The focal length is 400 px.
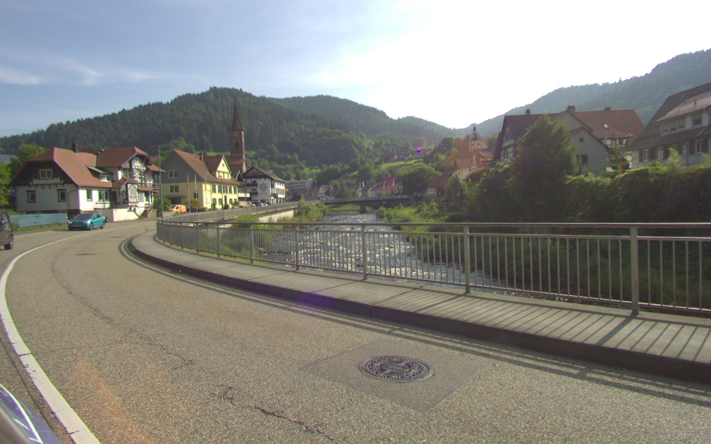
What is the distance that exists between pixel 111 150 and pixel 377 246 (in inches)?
2612

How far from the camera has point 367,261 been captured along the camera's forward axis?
343 inches

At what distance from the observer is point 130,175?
6054cm

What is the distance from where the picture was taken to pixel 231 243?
512 inches

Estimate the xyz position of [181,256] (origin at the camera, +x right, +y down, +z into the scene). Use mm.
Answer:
(-6633, 1291, 15135)

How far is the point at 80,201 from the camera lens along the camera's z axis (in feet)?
166

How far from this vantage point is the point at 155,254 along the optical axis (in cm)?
1676

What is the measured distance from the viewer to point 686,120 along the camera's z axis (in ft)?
138

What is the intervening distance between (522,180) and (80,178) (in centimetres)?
5425

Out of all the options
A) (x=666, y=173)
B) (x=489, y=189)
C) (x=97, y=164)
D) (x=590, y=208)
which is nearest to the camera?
(x=666, y=173)

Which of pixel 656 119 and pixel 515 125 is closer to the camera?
pixel 656 119

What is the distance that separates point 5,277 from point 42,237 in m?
23.0

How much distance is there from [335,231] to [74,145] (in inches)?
2404

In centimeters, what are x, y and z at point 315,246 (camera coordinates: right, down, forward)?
(-98, 56, 968)

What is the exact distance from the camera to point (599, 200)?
35.7 metres

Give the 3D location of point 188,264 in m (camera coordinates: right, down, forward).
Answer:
(-5.44, 1.34, 12.97)

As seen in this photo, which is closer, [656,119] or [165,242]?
[165,242]

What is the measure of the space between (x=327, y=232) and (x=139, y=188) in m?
62.4

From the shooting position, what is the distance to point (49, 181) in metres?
50.5

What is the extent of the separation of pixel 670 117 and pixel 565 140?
13024 millimetres

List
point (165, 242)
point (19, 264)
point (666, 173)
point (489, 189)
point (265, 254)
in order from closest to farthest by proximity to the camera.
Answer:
1. point (265, 254)
2. point (19, 264)
3. point (165, 242)
4. point (666, 173)
5. point (489, 189)

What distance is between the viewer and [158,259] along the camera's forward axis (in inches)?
572
